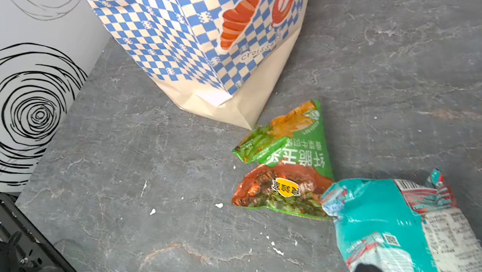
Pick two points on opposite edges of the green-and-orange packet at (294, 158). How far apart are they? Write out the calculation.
True size ≈ 10.4 cm
Opposite edges: (238, 157), (329, 159)
Size in pixels = sqrt((329 - 238)^2 + (159 - 157)^2) = 91 px
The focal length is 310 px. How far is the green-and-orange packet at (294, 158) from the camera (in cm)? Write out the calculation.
Distance from the camera = focal length * true size / size in pixels = 310 * 10.4 / 91 = 35.4 cm
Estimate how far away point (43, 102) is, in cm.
74.4
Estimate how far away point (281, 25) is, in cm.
35.8
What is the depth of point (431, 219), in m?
0.264
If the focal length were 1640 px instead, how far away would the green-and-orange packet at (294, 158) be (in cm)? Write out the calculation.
Distance from the camera = focal length * true size / size in pixels = 1640 * 10.4 / 91 = 187.4 cm
